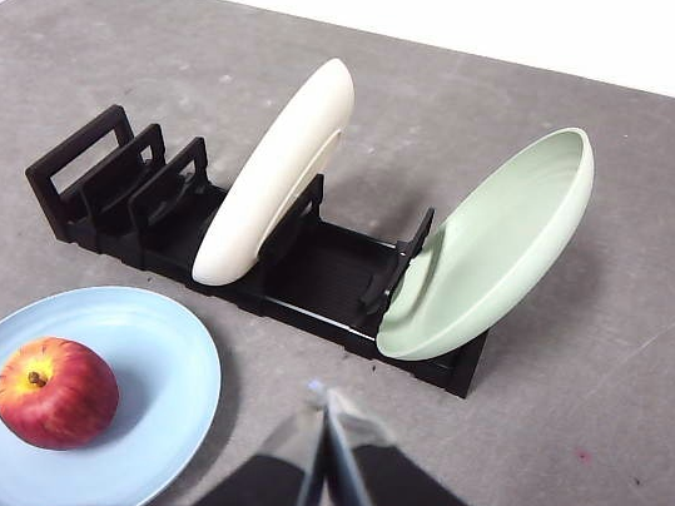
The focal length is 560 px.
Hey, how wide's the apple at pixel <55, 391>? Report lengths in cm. 7.6 centimetres
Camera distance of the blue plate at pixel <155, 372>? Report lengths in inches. 17.0 inches
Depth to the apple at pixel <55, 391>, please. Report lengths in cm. 35.2 centimetres
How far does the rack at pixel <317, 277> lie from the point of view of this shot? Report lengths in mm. 501 millimetres
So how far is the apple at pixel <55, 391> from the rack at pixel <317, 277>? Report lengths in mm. 231 millimetres
